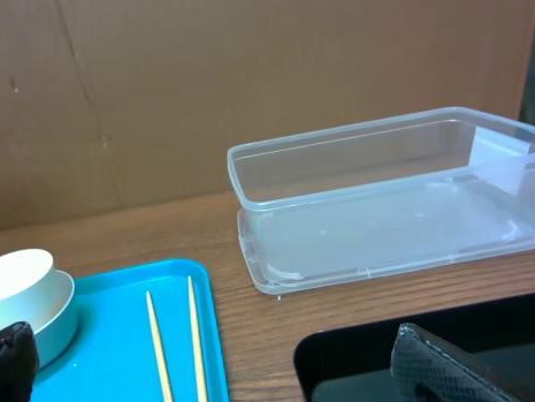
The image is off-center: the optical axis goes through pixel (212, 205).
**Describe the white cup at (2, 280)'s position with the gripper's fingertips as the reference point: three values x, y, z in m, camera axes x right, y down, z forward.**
-0.196, 0.035, 0.252

